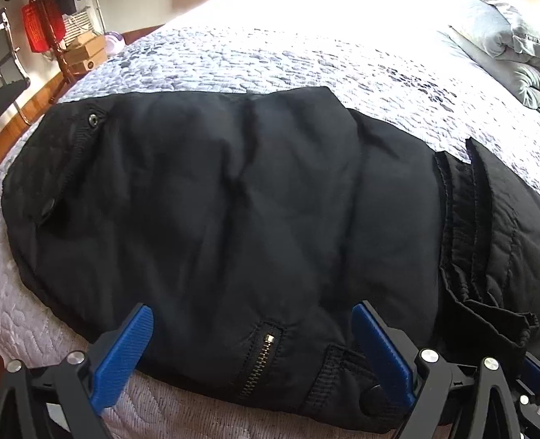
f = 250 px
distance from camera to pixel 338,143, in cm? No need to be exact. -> 18 centimetres
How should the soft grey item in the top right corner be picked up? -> pinch a fold and lift gently
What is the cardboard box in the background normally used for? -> storing or carrying things
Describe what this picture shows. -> A black garment with a short metal zipper lies on a pale quilted bed cover, with a gripper with blue pads in front of it.
